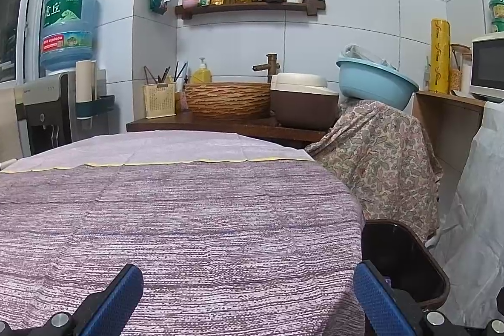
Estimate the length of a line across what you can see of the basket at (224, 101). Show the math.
Physical span ≈ 13.6 cm
Edges: (227, 82), (227, 119)
Span in the image = 119 − 82 = 37 px
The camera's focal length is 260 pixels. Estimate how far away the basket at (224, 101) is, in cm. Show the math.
Distance from the camera = focal length × physical span ÷ span in the image = 260 × 13.6 ÷ 37 = 95.6 cm
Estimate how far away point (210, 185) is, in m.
0.41
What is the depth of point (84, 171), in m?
0.45
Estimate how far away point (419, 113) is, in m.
1.09
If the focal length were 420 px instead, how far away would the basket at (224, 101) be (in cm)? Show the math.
Distance from the camera = focal length × physical span ÷ span in the image = 420 × 13.6 ÷ 37 = 154.4 cm
